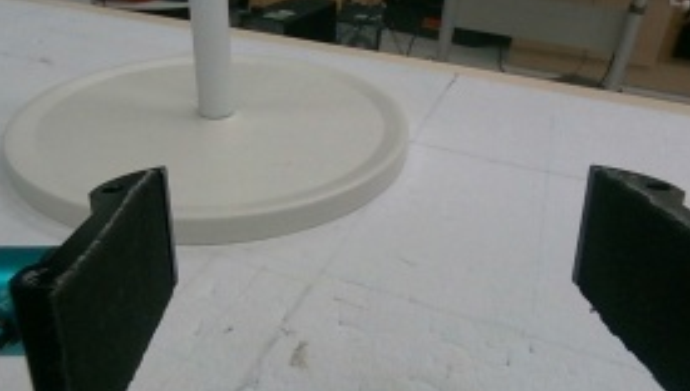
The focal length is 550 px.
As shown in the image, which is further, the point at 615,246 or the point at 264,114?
the point at 264,114

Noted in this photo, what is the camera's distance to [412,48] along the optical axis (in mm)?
2431

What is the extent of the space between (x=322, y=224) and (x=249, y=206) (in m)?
0.032

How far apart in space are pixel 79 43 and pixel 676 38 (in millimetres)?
2352

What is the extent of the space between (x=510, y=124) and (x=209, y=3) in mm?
188

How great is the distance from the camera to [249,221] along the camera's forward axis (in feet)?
0.699

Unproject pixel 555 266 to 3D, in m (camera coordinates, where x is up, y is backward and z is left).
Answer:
(-0.028, -0.216, -0.081)

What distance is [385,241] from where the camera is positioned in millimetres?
223

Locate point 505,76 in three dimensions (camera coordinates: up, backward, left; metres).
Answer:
(0.089, -0.409, -0.119)

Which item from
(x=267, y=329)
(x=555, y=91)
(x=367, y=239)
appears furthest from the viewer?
(x=555, y=91)

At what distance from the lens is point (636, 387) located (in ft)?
0.552

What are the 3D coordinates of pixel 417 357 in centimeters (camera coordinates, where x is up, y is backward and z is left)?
(-5.0, -17.2, -2.2)

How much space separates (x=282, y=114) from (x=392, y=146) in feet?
0.218

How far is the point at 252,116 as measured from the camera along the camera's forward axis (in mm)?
292

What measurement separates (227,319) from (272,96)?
0.172 meters

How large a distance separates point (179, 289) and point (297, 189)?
6.6 centimetres

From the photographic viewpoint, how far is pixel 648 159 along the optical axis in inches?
11.97

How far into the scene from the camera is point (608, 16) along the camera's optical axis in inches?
65.58

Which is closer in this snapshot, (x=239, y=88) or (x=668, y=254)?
(x=668, y=254)

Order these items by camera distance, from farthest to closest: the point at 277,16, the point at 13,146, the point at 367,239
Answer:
the point at 277,16, the point at 13,146, the point at 367,239

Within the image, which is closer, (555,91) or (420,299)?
(420,299)

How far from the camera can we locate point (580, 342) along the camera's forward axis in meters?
0.182

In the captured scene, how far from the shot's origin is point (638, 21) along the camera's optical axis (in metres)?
1.580
